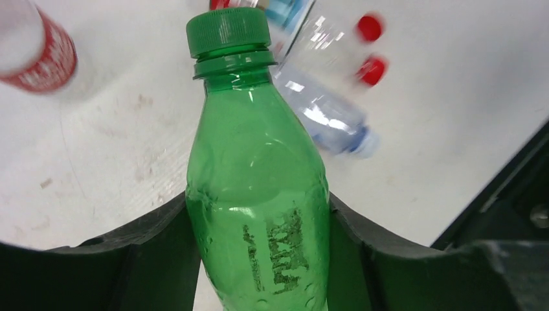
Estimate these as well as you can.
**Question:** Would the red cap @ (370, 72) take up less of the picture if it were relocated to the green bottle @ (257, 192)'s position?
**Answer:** no

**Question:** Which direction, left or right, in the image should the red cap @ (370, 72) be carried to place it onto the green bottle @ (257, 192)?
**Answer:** left

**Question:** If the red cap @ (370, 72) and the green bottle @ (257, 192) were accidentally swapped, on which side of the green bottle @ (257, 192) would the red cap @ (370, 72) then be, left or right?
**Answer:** left

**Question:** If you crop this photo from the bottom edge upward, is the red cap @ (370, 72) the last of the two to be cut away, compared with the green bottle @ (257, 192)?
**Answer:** yes

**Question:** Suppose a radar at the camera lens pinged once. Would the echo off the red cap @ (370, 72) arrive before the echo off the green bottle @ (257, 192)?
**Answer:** no

